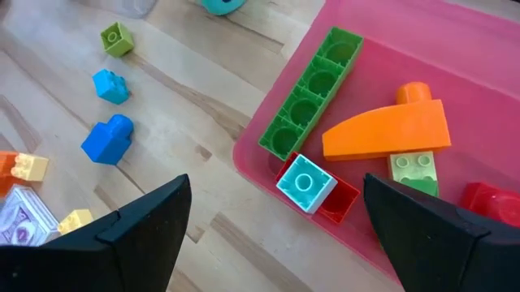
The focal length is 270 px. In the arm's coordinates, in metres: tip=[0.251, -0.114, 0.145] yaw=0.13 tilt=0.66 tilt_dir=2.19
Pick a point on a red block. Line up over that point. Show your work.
Red block: at (336, 205)
Where the gripper would land: (315, 194)
Offset right in the image ≈ 0.012 m
Offset up in the image ≈ -0.008 m
Image right, in the arm's axes = (cos(yaw), sin(yaw)) = (cos(0.13), sin(0.13)) = (0.992, 0.130)
Image up, in the arm's axes = (-sin(yaw), cos(yaw)) = (-0.130, 0.992)
Move = offset right × image right + offset up × image up = 0.012 × (0.992, 0.130) + (-0.008) × (-0.130, 0.992) = (0.013, -0.006) m
Goal = tip + move = (0.251, -0.114) + (0.013, -0.006) = (0.264, -0.120) m
Distance to move = √(0.013² + (-0.006)²) = 0.014 m
Lined up to begin with (within 0.02 m)? 0.014 < 0.02, so yes
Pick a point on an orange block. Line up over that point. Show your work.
Orange block: at (405, 126)
Where the gripper would land: (315, 194)
Offset right in the image ≈ 0.069 m
Offset up in the image ≈ 0.054 m
Image right, in the arm's axes = (cos(yaw), sin(yaw)) = (cos(0.13), sin(0.13)) = (0.992, 0.130)
Image up, in the arm's axes = (-sin(yaw), cos(yaw)) = (-0.130, 0.992)
Move = offset right × image right + offset up × image up = 0.069 × (0.992, 0.130) + 0.054 × (-0.130, 0.992) = (0.061, 0.063) m
Goal = tip + move = (0.251, -0.114) + (0.061, 0.063) = (0.312, -0.051) m
Distance to move = √(0.061² + 0.063²) = 0.088 m
Lined up to begin with (within 0.02 m)? 0.088 ≥ 0.02, so no
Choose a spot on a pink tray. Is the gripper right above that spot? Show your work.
Pink tray: at (437, 44)
Where the gripper would land: (315, 194)
Offset right in the image ≈ 0.110 m
Offset up in the image ≈ 0.139 m
Image right, in the arm's axes = (cos(yaw), sin(yaw)) = (cos(0.13), sin(0.13)) = (0.992, 0.130)
Image up, in the arm's axes = (-sin(yaw), cos(yaw)) = (-0.130, 0.992)
Move = offset right × image right + offset up × image up = 0.110 × (0.992, 0.130) + 0.139 × (-0.130, 0.992) = (0.091, 0.152) m
Goal = tip + move = (0.251, -0.114) + (0.091, 0.152) = (0.342, 0.038) m
Distance to move = √(0.091² + 0.152²) = 0.177 m
Lined up (within 0.02 m)? 0.177 ≥ 0.02, so no
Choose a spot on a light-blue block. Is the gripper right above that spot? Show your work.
Light-blue block: at (305, 183)
Where the gripper would land: (315, 194)
Offset right in the image ≈ -0.008 m
Offset up in the image ≈ 0.009 m
Image right, in the arm's axes = (cos(yaw), sin(yaw)) = (cos(0.13), sin(0.13)) = (0.992, 0.130)
Image up, in the arm's axes = (-sin(yaw), cos(yaw)) = (-0.130, 0.992)
Move = offset right × image right + offset up × image up = -0.008 × (0.992, 0.130) + 0.009 × (-0.130, 0.992) = (-0.009, 0.008) m
Goal = tip + move = (0.251, -0.114) + (-0.009, 0.008) = (0.242, -0.106) m
Distance to move = √((-0.009)² + 0.008²) = 0.012 m
Lined up (within 0.02 m)? 0.012 < 0.02, so yes
